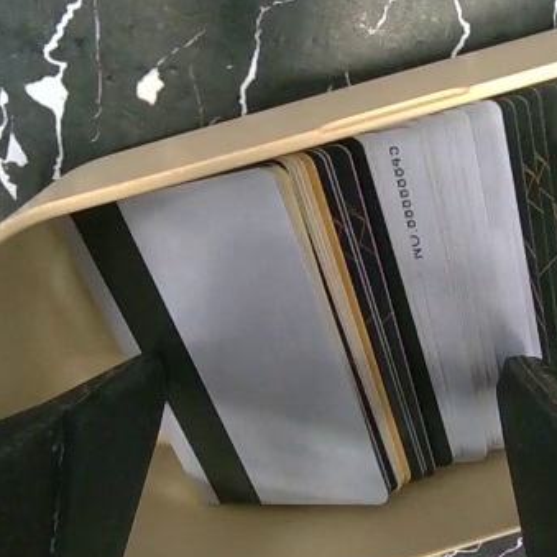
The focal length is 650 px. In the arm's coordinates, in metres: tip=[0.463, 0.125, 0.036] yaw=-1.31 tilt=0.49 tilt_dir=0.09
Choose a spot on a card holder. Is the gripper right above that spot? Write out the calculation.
Card holder: at (15, 331)
Where the gripper would land: (330, 364)
Error right in the image: about -0.066 m
Error up in the image: about 0.013 m
Image right, in the arm's axes = (cos(yaw), sin(yaw)) = (cos(-1.31), sin(-1.31)) = (0.258, -0.966)
Image up, in the arm's axes = (-sin(yaw), cos(yaw)) = (0.966, 0.258)
Move = error right * image right + error up * image up = -0.066 * (0.258, -0.966) + 0.013 * (0.966, 0.258) = (-0.004, 0.067) m
Target = tip + move = (0.463, 0.125) + (-0.004, 0.067) = (0.459, 0.192) m
Distance to move = sqrt((-0.004)^2 + 0.067^2) = 0.067 m
Lined up (within 0.02 m)? 0.067 >= 0.02, so no
